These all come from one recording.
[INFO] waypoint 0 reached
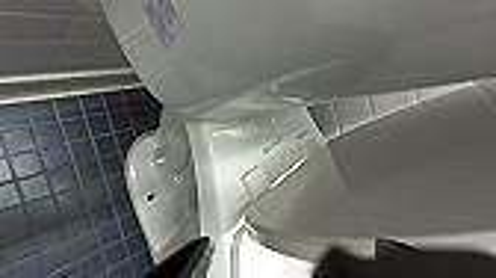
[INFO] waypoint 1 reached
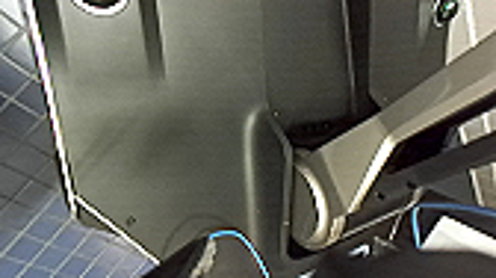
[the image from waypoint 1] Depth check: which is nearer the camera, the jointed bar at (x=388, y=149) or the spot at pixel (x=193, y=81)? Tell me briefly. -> Looks like the jointed bar at (x=388, y=149).
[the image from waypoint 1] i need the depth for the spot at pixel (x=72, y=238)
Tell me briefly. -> It's 21.5 inches away.
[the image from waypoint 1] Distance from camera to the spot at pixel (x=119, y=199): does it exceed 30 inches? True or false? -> false
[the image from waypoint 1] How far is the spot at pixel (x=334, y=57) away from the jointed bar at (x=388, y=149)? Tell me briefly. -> It's about 9.0 inches.
